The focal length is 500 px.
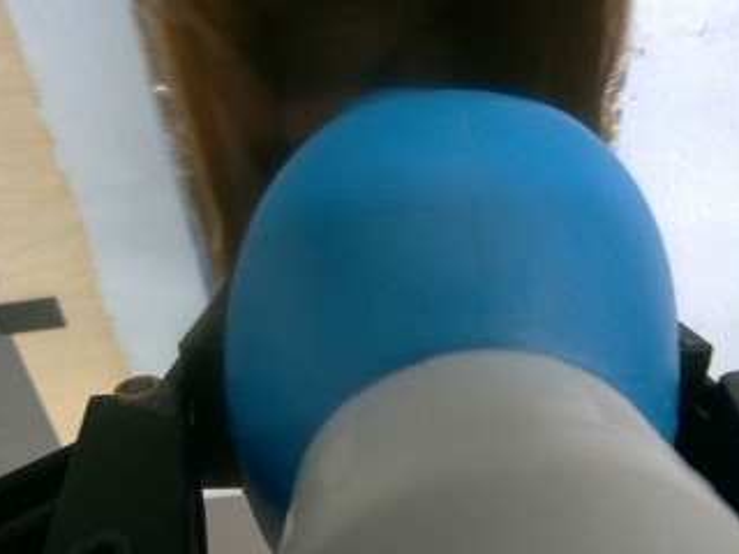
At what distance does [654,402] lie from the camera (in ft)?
0.264

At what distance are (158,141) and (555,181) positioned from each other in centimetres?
24.7

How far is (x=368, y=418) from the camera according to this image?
0.064 meters

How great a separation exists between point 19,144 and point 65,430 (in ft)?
0.648

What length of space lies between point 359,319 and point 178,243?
24.5cm

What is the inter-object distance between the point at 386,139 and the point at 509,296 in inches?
1.27

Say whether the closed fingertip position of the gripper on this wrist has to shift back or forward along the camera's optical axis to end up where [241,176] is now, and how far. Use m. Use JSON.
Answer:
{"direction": "forward", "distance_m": 0.035}

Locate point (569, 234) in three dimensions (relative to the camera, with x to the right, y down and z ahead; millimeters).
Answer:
(31, -7, 78)

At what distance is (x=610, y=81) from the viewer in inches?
4.25

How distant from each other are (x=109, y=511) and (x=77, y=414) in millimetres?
337

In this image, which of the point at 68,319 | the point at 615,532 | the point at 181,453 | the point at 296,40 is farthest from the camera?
the point at 68,319

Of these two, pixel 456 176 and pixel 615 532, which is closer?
pixel 615 532

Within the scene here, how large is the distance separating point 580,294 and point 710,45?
260 mm

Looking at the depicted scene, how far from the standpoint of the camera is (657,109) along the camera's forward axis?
0.267 m

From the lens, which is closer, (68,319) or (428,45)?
(428,45)

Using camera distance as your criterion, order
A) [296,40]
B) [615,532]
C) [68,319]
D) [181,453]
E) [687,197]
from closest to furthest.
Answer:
[615,532] → [181,453] → [296,40] → [687,197] → [68,319]

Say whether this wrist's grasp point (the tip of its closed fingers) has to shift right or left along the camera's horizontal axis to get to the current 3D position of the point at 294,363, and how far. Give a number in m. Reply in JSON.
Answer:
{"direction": "left", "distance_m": 0.022}

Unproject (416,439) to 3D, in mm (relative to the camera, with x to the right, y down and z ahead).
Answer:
(5, 19, 57)

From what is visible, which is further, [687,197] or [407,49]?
[687,197]

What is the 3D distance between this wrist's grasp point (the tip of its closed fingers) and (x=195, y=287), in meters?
0.222

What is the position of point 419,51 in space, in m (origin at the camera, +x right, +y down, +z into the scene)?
(0.025, -0.114, 0.253)

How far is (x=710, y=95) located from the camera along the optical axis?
0.870 feet

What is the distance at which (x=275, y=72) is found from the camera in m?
0.252

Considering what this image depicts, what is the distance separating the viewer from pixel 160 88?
10.5 cm

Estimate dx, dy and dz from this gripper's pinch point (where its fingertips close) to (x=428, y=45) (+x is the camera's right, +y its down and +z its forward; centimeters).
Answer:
(2.0, -12.4, 13.8)

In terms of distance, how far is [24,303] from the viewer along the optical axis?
31.7 centimetres

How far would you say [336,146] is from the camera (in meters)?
0.085
